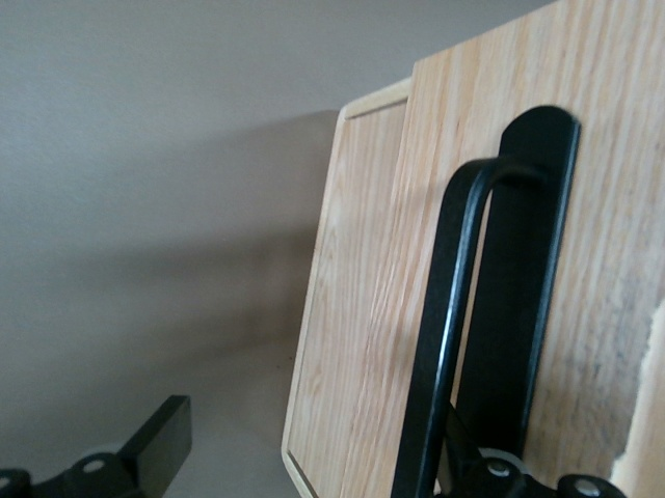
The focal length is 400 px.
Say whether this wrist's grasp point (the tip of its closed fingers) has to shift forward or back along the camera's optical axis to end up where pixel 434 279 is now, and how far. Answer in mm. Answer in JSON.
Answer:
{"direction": "back", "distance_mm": 45}

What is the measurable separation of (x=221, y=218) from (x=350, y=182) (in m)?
0.112

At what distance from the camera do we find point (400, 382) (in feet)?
0.624

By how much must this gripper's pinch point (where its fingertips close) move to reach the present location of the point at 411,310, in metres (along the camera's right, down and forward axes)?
(0.048, -0.026, 0.024)

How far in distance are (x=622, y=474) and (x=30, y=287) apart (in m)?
0.344

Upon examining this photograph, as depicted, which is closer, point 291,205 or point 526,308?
point 526,308

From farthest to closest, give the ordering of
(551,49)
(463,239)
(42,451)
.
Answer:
1. (42,451)
2. (551,49)
3. (463,239)

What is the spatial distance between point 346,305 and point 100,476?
0.230 m

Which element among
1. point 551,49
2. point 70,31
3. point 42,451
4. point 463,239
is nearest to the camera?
point 463,239

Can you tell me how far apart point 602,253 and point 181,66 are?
0.312 meters

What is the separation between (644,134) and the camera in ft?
0.356

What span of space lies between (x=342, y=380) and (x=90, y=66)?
0.958 ft

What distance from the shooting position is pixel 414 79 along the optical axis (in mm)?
204

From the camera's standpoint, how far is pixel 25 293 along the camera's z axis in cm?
28.4

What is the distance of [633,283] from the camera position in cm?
10.7

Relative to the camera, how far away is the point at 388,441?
0.197 meters

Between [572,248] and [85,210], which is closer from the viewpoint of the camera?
[572,248]

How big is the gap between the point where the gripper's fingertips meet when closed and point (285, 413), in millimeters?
255

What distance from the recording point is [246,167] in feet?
1.125

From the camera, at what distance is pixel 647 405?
0.105 meters

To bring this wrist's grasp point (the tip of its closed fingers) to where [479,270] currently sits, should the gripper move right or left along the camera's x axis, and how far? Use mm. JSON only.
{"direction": "right", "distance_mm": 64}

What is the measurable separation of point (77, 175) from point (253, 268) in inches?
5.89

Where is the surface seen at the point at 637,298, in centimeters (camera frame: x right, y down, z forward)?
(8.0, 1.2, 10.6)

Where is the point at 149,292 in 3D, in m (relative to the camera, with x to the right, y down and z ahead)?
(-0.149, 0.030, 0.321)

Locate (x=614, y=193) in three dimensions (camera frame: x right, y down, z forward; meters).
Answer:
(0.079, -0.017, 0.113)

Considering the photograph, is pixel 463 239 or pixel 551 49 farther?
pixel 551 49

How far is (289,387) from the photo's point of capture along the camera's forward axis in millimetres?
392
